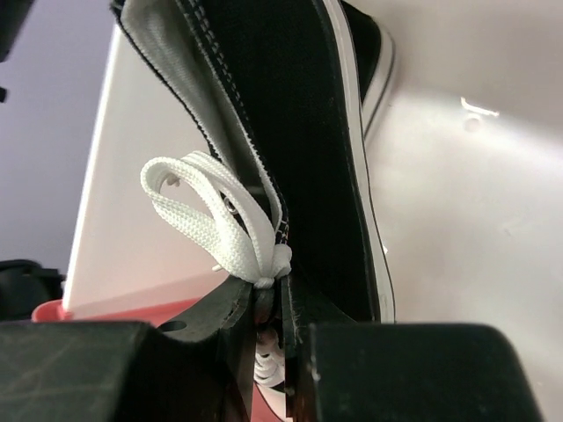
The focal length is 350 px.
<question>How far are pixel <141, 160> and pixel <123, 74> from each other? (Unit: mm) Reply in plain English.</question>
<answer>Between pixel <141, 160> and pixel <123, 74>, the distance is 51mm.</answer>
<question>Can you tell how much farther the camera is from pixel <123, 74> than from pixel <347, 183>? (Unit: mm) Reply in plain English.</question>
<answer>Depth-wise, pixel <123, 74> exceeds pixel <347, 183> by 65mm.</answer>
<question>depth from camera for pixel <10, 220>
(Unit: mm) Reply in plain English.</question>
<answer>Relative to the camera, pixel <10, 220> sits at a depth of 628mm.</answer>
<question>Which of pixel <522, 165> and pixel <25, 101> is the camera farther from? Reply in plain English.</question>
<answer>Of pixel <522, 165> and pixel <25, 101>, the more distant from the viewpoint is pixel <25, 101>.</answer>
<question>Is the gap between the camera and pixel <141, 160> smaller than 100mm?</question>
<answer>no</answer>
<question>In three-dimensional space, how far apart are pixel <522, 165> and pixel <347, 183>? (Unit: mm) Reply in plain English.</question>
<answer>The vector from pixel <522, 165> to pixel <347, 183> has a length of 151mm.</answer>
